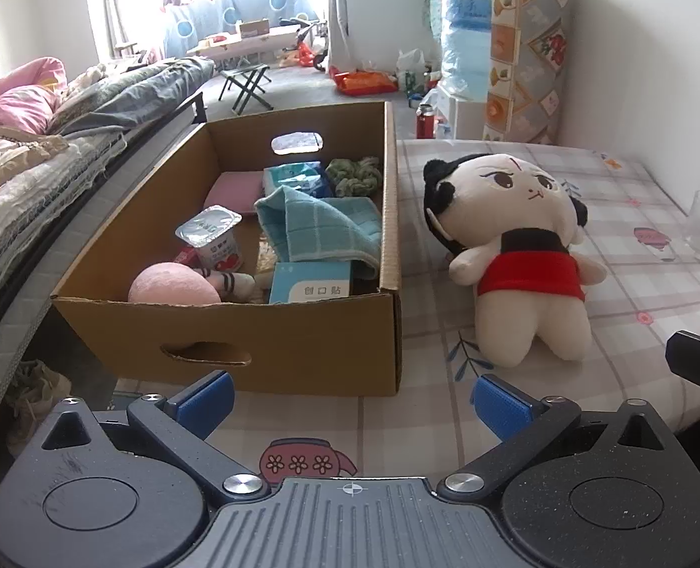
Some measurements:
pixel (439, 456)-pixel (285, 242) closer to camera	pixel (439, 456)
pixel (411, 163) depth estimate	21.6 in
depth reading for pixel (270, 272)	14.3 in
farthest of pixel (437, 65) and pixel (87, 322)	pixel (437, 65)
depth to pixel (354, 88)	85.7 in
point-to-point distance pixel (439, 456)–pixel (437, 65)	97.0 in
